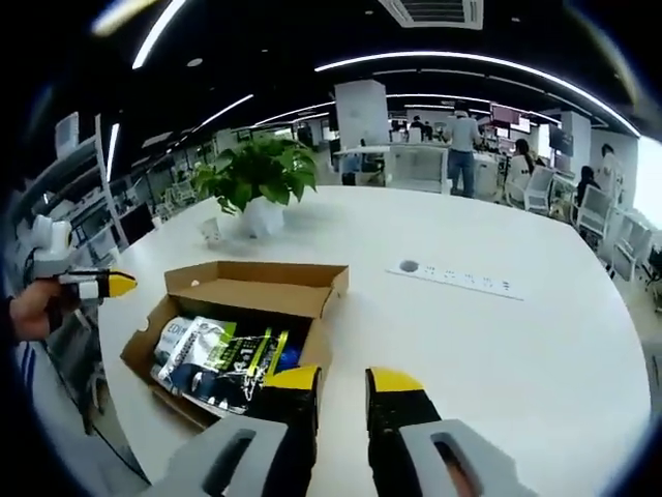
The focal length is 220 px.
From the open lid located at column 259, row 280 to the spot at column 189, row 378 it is 254 mm.
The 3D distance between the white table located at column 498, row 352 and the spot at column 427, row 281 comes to 193 mm.
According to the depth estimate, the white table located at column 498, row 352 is 240 mm from the camera.
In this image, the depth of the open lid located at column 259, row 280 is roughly 416 mm.
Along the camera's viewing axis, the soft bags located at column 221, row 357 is 215 mm out.
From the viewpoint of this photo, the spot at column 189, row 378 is 185 mm away.
